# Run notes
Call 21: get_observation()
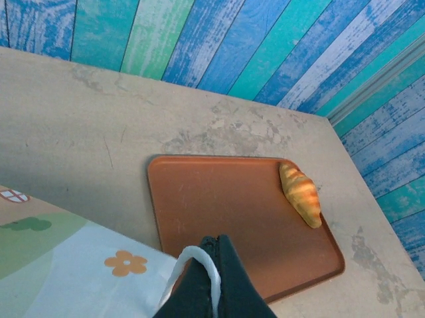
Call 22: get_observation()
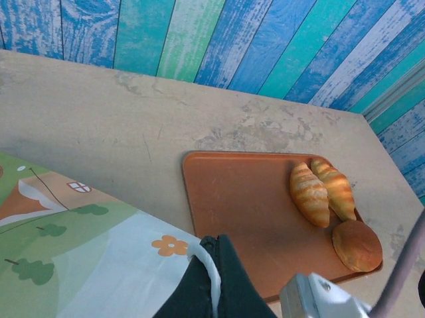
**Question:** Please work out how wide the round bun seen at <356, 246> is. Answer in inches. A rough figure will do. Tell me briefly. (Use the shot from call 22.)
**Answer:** Somewhere near 3 inches.

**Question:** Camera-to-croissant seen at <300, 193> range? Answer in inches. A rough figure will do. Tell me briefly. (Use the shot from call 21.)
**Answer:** Close to 21 inches.

